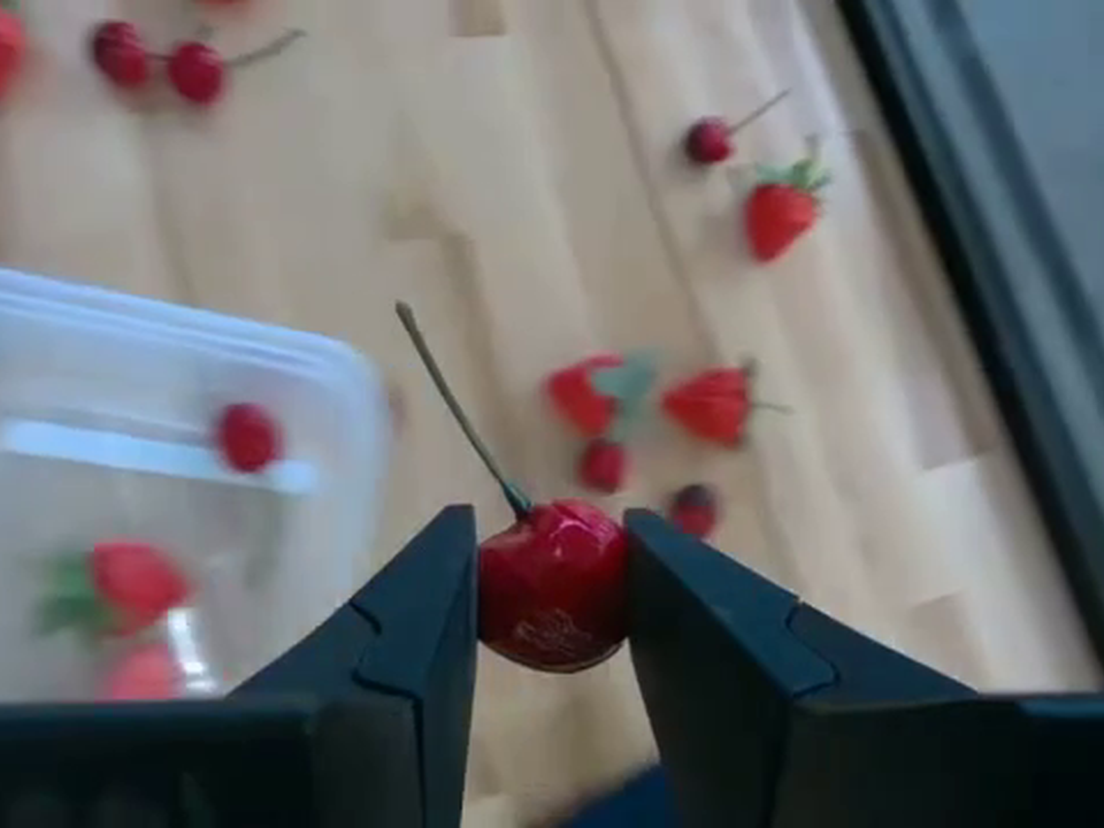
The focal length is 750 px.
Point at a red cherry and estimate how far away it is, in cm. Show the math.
Location: (194, 65)
Edge pixels: (175, 50), (219, 93)
Span in the image = √((219 − 175)² + (93 − 50)²) = 62 px
Physical span ≈ 2.4 cm
Distance from the camera = focal length × physical span / span in the image = 750 × 2.4 / 62 = 29.0 cm
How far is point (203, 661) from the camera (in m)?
0.27
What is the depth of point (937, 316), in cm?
36.5
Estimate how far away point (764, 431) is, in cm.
33.3
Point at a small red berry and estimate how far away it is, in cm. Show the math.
Location: (251, 438)
Edge pixels: (249, 403), (249, 470)
Span in the image = 470 − 403 = 67 px
Physical span ≈ 2.5 cm
Distance from the camera = focal length × physical span / span in the image = 750 × 2.5 / 67 = 28.0 cm
